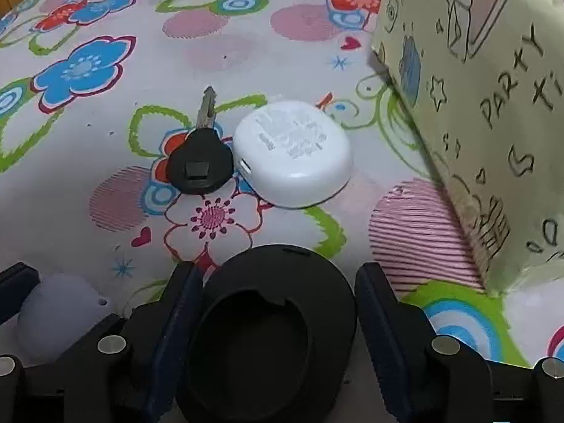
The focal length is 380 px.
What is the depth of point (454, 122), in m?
0.134
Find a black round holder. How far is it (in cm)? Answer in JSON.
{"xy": [275, 345], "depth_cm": 10.8}
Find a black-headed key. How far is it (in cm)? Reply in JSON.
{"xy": [199, 165], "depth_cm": 16.9}
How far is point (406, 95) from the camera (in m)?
0.182
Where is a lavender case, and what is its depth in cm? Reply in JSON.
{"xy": [59, 308], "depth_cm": 11.8}
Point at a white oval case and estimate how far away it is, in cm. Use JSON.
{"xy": [294, 154], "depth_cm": 14.9}
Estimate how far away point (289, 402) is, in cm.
9.6
